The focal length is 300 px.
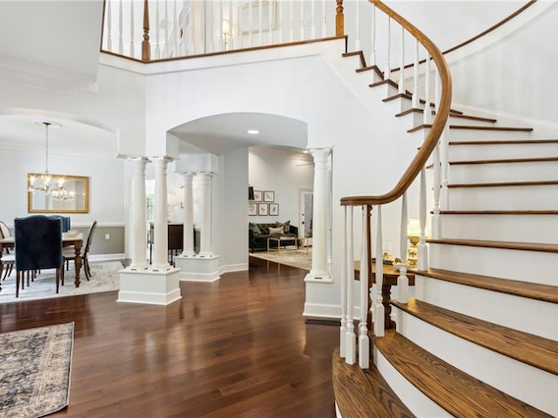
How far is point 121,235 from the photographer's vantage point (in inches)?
291

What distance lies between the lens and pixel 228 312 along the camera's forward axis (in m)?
3.45

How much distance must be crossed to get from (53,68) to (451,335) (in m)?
3.83

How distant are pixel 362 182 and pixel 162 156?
2489mm

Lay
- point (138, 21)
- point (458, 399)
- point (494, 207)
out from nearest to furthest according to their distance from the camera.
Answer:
point (458, 399) → point (494, 207) → point (138, 21)

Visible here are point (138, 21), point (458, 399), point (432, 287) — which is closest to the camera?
point (458, 399)

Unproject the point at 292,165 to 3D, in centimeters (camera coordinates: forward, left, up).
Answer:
(1037, -47, 152)

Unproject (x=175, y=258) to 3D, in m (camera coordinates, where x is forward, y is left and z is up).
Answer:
(5.36, 1.86, -0.89)

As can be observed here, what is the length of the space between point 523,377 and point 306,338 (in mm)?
1863

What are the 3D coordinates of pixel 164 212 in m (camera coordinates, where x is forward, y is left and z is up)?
(3.97, 1.52, -0.05)

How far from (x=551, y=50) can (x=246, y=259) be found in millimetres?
5175

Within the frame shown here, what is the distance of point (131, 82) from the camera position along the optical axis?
12.1ft

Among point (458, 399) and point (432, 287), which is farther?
point (432, 287)

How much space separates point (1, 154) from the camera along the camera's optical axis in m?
6.23

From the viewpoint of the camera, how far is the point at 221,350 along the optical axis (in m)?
2.48

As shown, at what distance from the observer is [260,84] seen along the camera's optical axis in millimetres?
3438

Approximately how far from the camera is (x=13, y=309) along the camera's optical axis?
3523mm

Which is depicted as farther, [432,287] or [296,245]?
[296,245]

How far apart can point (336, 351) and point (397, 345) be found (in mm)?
424

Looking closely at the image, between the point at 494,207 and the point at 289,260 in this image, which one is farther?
the point at 289,260

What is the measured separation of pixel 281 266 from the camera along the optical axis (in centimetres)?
640

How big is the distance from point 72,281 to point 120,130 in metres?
2.92

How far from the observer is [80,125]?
4.82 meters
